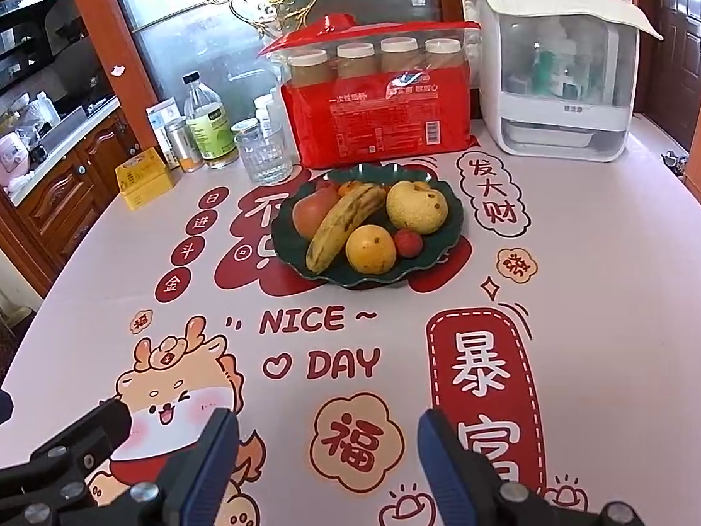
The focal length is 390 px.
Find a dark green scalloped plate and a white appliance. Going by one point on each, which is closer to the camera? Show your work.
Dark green scalloped plate: pixel (289, 244), depth: about 46.7 cm
White appliance: pixel (558, 45), depth: about 38.2 cm
Depths: 38.2 < 46.7
Answer: white appliance
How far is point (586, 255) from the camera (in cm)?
38.7
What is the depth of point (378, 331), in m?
0.382
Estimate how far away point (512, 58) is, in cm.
41.6
